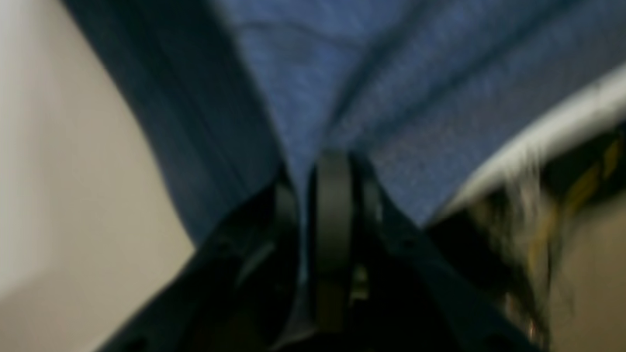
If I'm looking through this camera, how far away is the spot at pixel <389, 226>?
Maybe 91 millimetres.
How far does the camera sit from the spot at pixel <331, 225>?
Somewhere near 92 millimetres.
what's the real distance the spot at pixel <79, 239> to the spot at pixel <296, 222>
It's about 157 millimetres.
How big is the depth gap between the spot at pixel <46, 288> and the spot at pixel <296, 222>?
118 millimetres.
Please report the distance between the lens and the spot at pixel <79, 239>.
The depth is 204 millimetres.
